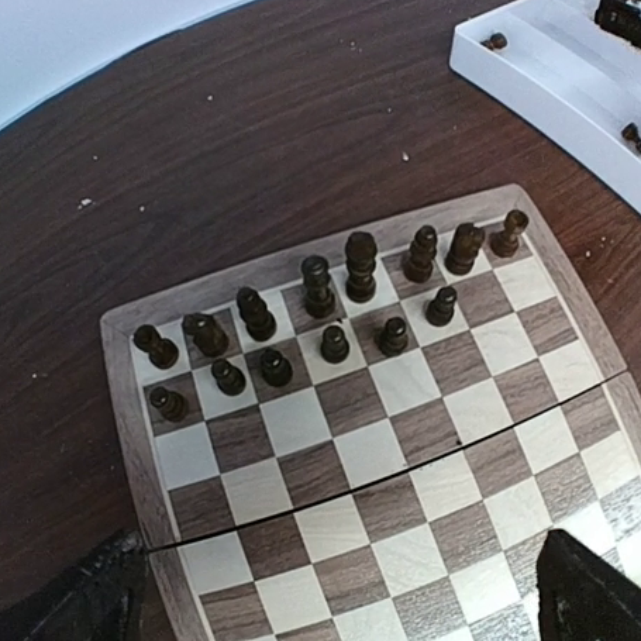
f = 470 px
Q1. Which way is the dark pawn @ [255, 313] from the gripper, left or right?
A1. left

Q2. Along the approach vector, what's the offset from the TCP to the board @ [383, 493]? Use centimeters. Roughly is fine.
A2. 11 cm

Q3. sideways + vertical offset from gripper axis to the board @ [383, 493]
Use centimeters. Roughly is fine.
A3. right by 2 cm, down by 9 cm

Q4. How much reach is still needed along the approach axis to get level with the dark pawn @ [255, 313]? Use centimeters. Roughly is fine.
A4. 15 cm

